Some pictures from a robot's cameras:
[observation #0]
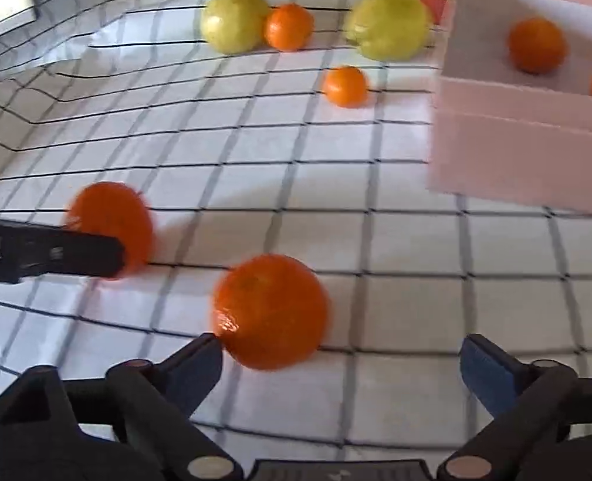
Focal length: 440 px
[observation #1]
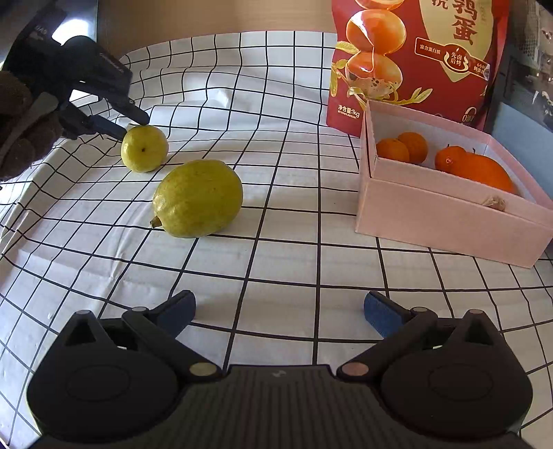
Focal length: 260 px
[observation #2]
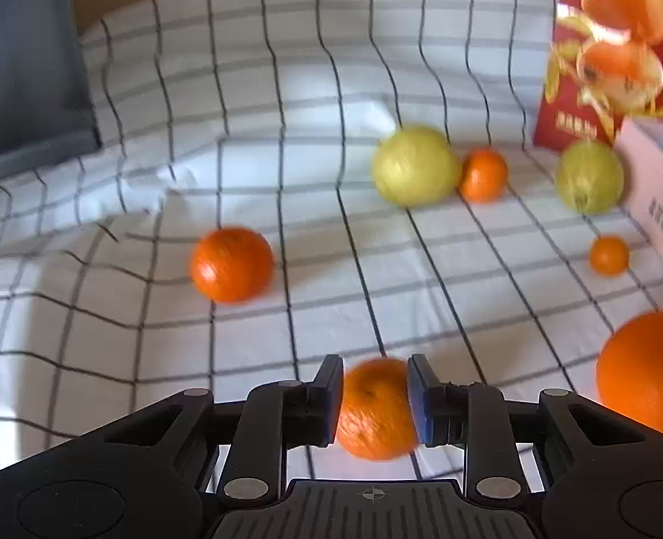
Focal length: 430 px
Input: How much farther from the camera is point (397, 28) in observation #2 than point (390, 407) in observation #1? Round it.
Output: 30 centimeters
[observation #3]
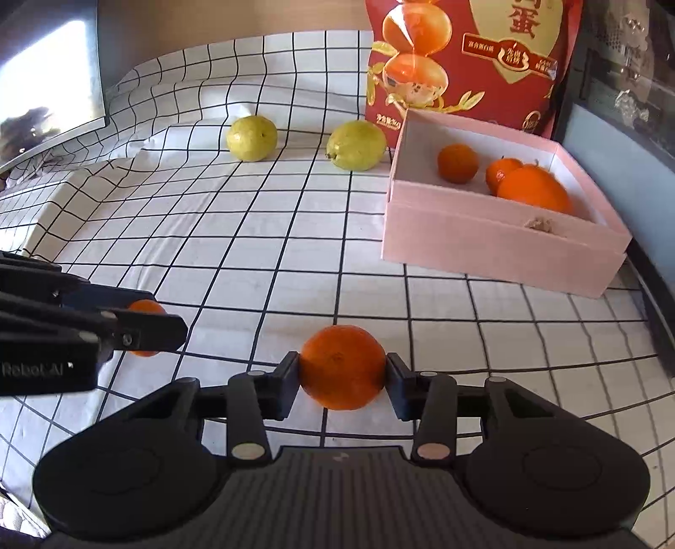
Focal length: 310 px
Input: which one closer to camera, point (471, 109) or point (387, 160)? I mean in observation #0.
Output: point (471, 109)
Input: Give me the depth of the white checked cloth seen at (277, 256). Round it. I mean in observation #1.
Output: 18 centimeters
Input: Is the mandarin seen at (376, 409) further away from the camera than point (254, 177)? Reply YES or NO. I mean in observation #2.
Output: NO
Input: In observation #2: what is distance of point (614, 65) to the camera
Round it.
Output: 28 centimeters
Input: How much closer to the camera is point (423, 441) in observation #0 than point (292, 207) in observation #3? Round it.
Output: 15 centimeters
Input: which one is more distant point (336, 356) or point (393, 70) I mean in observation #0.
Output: point (393, 70)
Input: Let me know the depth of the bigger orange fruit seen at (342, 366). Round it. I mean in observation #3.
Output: 12 centimeters
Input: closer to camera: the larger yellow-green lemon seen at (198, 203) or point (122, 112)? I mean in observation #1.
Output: the larger yellow-green lemon seen at (198, 203)
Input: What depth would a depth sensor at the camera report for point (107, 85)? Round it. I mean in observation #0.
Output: 39 centimeters
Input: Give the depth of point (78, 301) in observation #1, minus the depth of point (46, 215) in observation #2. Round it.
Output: -17 centimeters
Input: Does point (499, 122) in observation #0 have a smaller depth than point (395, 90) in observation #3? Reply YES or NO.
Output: YES
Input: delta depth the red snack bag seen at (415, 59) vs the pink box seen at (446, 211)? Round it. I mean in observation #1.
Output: 8 centimeters
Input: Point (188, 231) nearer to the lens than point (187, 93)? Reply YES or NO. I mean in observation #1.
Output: YES
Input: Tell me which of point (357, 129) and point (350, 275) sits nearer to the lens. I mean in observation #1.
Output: point (350, 275)
